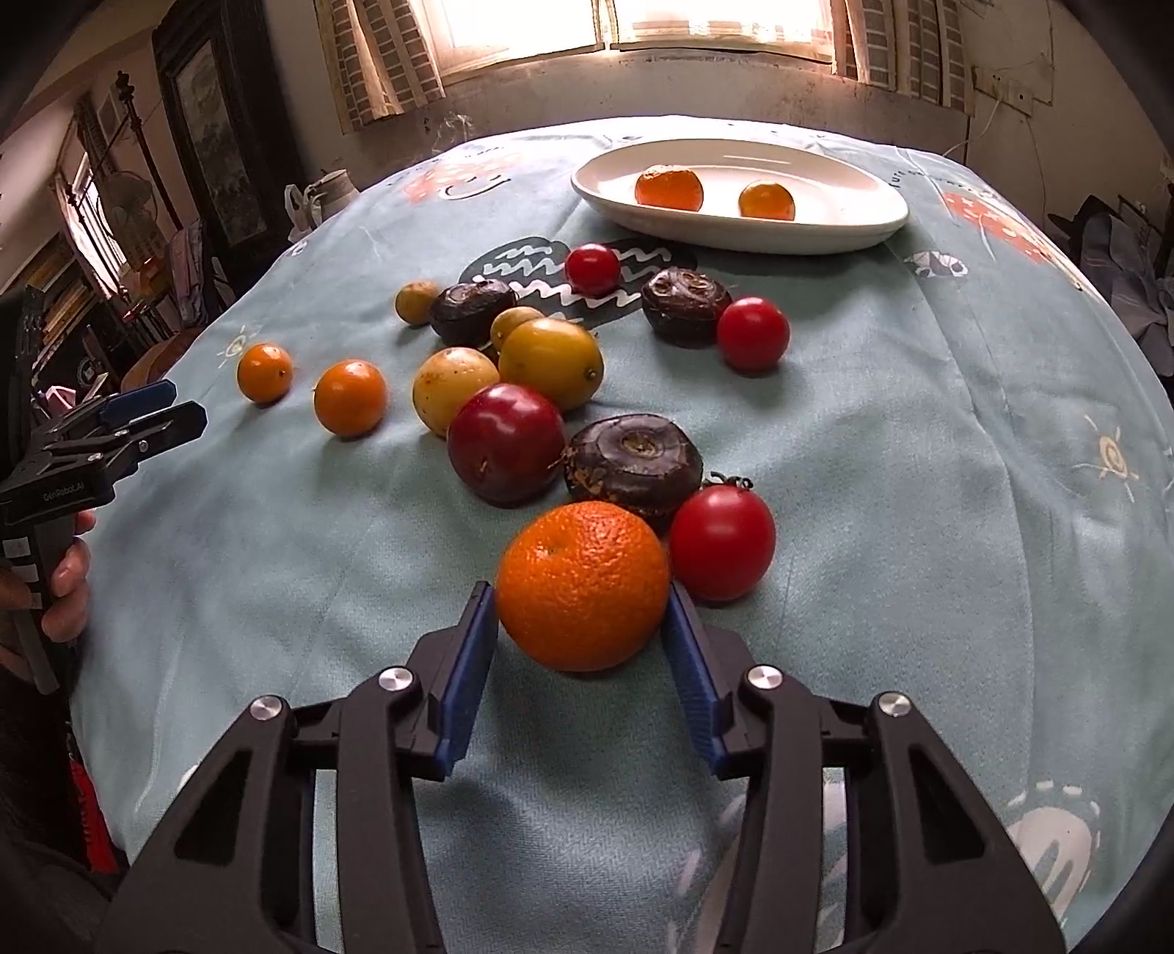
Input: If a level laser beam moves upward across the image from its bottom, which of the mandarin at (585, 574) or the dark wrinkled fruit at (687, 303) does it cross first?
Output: the mandarin
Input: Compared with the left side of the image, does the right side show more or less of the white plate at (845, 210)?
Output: more
